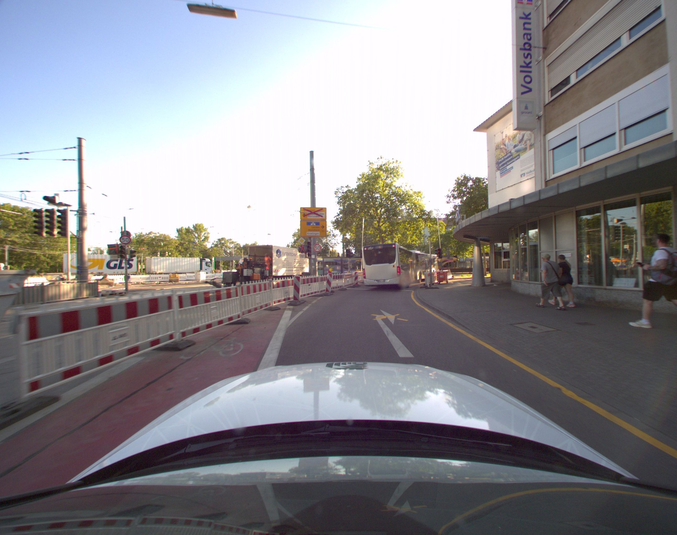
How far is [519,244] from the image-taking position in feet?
35.8

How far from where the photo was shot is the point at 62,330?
3090 millimetres

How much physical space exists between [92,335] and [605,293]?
1341cm

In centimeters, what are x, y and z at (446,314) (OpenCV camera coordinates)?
(320, 147, 784)

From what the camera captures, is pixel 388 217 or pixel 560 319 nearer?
pixel 560 319

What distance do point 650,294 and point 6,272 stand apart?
16161 millimetres

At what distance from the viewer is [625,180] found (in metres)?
5.72

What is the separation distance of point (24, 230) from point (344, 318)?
82.0 m

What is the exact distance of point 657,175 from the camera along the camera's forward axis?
17.6ft

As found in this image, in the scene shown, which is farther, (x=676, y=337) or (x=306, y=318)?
(x=306, y=318)

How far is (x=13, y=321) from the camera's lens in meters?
7.35

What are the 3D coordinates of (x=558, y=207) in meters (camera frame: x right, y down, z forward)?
(6.94, -1.87, 8.18)

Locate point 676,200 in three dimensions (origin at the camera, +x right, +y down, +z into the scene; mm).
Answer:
(7887, -1531, 5993)

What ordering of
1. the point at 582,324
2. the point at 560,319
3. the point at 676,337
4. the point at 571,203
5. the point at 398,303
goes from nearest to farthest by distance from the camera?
1. the point at 676,337
2. the point at 582,324
3. the point at 560,319
4. the point at 571,203
5. the point at 398,303

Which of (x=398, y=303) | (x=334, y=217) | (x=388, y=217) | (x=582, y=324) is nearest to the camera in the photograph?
(x=582, y=324)

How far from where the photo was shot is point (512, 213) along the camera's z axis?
29.6 feet

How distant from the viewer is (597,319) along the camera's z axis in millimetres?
6067

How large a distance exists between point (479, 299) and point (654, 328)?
211 inches

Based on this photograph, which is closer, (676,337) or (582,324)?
(676,337)

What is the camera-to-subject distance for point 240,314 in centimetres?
691

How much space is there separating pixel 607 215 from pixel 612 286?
6.99ft

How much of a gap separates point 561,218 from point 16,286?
1755cm

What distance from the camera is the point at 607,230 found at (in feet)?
24.9
